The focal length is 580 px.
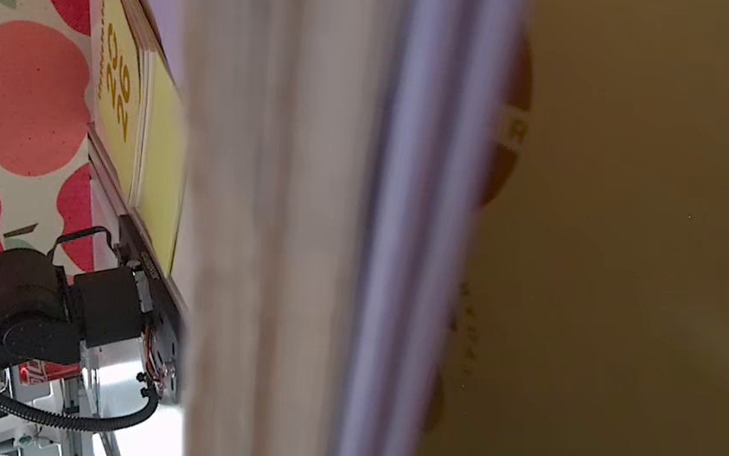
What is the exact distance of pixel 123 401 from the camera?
560 millimetres

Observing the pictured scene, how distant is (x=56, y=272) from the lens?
450mm

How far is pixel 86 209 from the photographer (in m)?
0.78

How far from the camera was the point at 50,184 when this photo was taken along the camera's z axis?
0.72 meters

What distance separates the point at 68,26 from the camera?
65.5cm

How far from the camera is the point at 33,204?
723 mm

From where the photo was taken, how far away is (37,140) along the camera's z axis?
0.69 m
